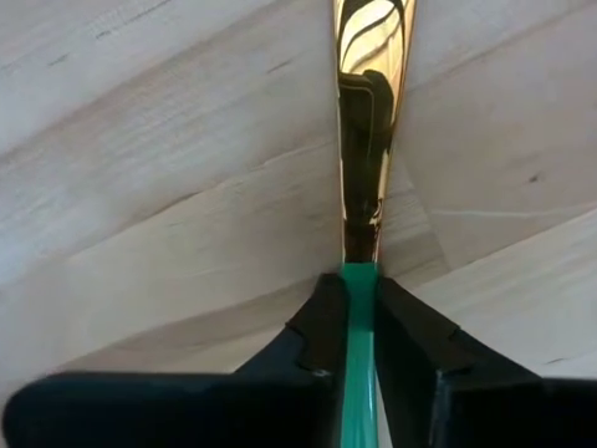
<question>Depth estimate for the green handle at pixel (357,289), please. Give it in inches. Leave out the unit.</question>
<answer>3.7</answer>
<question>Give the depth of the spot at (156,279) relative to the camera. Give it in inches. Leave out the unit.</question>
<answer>3.7</answer>
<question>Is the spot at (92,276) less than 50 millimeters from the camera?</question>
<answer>no</answer>
